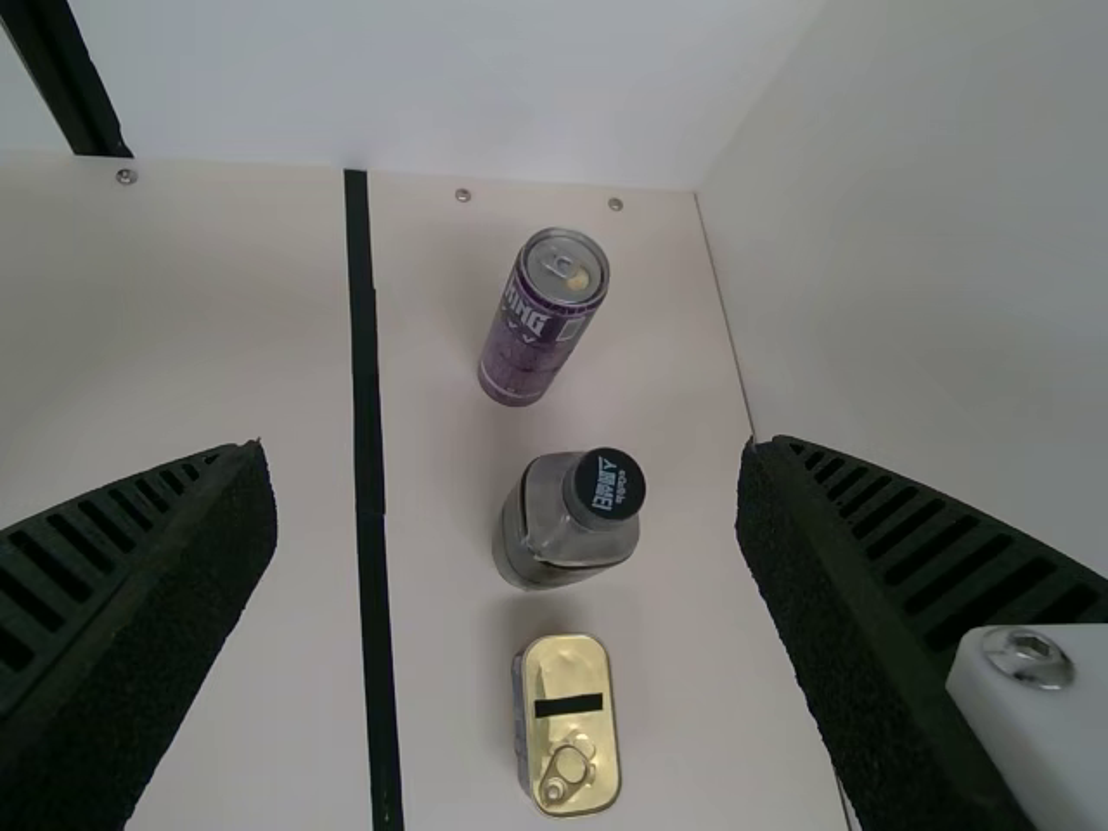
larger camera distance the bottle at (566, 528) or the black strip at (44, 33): the black strip
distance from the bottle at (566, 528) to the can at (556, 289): 13.7 cm
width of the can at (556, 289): 5.4 cm
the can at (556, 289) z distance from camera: 39.4 cm
